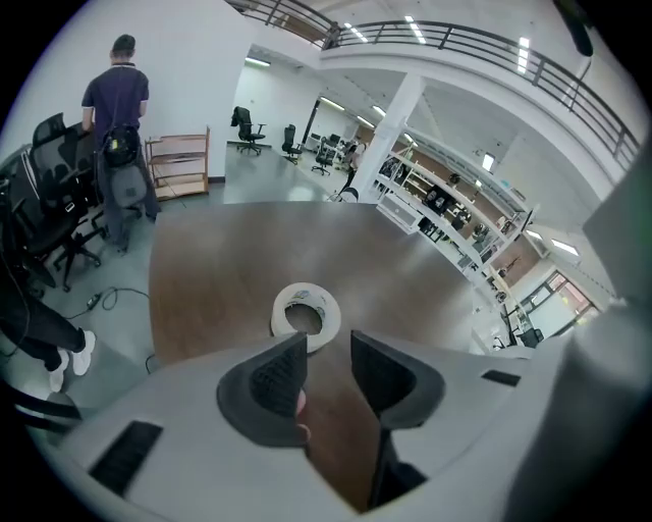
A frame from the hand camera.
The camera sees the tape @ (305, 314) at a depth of 28 cm.
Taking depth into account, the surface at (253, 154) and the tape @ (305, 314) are 451 cm apart.
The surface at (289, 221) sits 48 cm from the camera.
